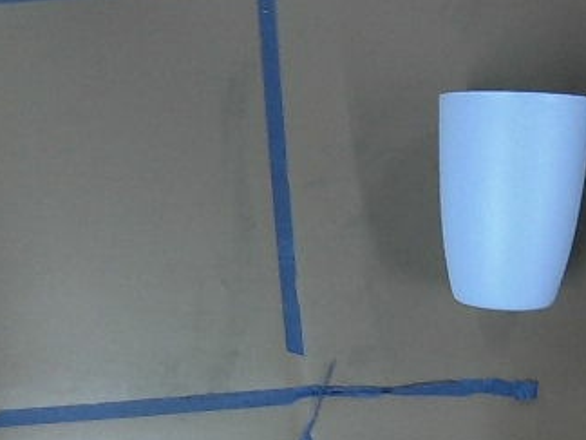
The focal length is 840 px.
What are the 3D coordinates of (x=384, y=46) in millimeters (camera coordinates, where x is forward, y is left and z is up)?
(472, -51, 95)

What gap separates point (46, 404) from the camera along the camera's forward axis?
49.5 centimetres

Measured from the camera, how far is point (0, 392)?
498 millimetres

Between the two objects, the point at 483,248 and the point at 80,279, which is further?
the point at 80,279

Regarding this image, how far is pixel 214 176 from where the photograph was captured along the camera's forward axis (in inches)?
19.04

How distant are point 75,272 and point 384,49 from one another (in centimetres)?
21.4

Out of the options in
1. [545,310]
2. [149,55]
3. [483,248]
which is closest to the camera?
[483,248]

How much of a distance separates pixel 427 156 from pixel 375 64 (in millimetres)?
58

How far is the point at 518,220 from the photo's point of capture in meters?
0.399

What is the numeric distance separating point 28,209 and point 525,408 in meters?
0.303

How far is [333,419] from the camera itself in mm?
473

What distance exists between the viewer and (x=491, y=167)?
0.399 m

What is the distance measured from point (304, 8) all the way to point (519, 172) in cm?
16.0

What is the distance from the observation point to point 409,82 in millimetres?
471

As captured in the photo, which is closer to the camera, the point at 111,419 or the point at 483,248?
the point at 483,248

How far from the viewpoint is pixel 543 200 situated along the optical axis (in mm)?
397

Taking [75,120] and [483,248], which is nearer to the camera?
[483,248]

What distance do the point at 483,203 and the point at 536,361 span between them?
11.3 cm

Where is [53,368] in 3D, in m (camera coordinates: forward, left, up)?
(0.494, 0.136, -0.085)

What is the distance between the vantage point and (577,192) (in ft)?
1.340

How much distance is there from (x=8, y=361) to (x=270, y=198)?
0.177 m

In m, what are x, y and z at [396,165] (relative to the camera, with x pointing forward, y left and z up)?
(0.471, -0.058, 0.030)

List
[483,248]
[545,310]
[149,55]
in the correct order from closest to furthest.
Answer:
[483,248] → [545,310] → [149,55]
